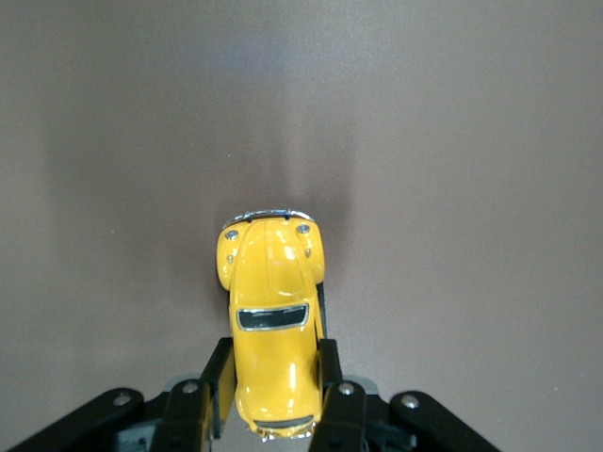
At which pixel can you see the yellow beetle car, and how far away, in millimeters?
(271,312), 145 millimeters

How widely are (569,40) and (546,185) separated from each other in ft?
0.221

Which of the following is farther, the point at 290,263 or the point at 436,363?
the point at 436,363

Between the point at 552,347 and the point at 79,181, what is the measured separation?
24.8cm

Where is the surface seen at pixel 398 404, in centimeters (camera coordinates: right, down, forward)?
(2.8, 5.3, 10.8)

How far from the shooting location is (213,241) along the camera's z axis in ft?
0.545

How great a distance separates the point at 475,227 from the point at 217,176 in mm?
126

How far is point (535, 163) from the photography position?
176 mm

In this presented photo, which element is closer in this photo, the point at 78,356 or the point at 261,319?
the point at 261,319

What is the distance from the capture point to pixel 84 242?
160 millimetres

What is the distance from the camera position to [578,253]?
0.612 feet

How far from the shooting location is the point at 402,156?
0.169m

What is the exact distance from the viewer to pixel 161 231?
163 mm

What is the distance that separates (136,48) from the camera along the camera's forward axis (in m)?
0.150

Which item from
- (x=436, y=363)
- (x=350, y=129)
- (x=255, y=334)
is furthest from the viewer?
(x=436, y=363)

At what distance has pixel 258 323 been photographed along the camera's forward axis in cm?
14.5

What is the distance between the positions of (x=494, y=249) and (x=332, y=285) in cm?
8.4

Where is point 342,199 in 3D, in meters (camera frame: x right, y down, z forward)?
(0.018, -0.013, 0.169)
